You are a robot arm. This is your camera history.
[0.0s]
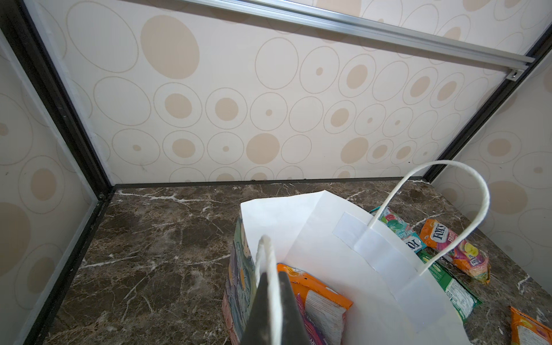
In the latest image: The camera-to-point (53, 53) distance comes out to 13.8in.
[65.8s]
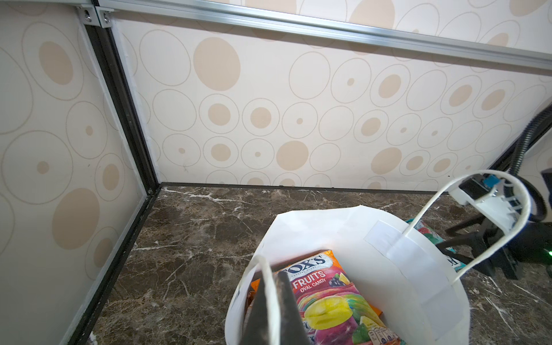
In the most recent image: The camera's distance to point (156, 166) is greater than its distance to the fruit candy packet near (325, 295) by 14.1in.
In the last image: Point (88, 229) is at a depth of 15.2in.
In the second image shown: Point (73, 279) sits 14.0in from the camera.
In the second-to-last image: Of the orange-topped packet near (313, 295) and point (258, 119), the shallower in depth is the orange-topped packet near (313, 295).
